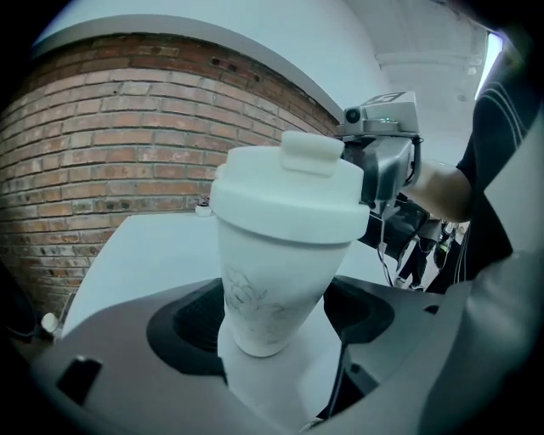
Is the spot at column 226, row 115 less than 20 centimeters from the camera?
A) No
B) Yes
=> A
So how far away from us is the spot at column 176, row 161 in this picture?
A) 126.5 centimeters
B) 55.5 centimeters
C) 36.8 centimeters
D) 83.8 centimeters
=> C
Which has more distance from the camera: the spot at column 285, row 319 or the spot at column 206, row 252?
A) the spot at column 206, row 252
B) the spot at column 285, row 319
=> A
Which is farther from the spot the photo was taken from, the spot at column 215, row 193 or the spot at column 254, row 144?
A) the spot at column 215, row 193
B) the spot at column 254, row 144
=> B
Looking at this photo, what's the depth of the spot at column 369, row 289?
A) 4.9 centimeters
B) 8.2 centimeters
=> A
